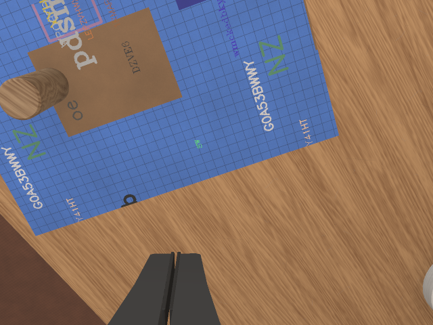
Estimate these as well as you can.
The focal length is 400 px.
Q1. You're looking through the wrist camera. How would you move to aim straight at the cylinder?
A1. Shift it 4.6 inches left and 0.6 inches up.

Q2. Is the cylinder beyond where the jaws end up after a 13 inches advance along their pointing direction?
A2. nope

